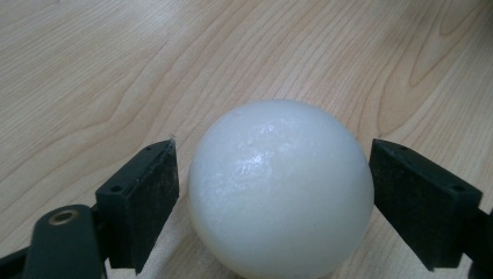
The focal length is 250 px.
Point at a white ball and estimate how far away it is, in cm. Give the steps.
Location: (281, 183)
Edge pixels: (188, 189), (372, 189)
Apparent size = 372 - 188 = 184 px
Physical size ~ 6.0 cm
Distance = focal length * physical size / apparent size = 250 * 6.0 / 184 = 8.2 cm
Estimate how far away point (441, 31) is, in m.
0.159
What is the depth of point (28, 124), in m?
0.129
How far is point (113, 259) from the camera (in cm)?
6.6
